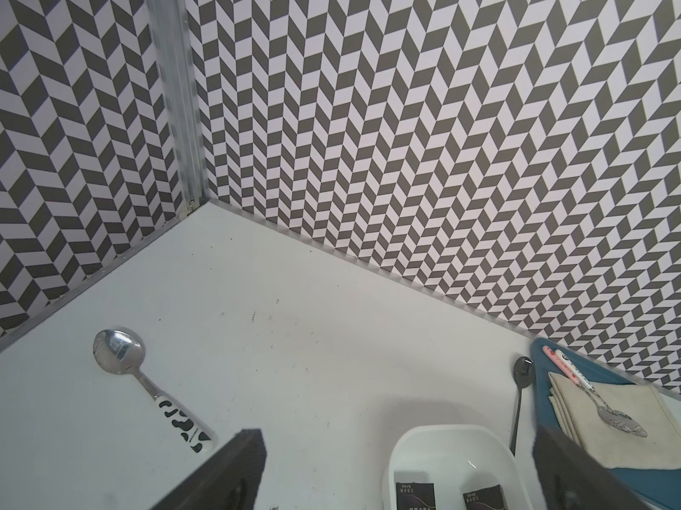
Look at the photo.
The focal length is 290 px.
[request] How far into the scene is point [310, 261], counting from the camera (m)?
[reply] It's roughly 0.537 m from the lens.
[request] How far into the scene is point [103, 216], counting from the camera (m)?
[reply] It's roughly 0.463 m from the lens.
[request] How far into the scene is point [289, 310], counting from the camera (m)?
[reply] It's roughly 0.474 m from the lens.
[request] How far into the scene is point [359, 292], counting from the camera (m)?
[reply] It's roughly 0.534 m from the lens.
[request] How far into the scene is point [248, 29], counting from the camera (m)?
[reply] It's roughly 0.423 m from the lens.
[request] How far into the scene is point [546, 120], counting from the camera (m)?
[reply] It's roughly 0.358 m from the lens.
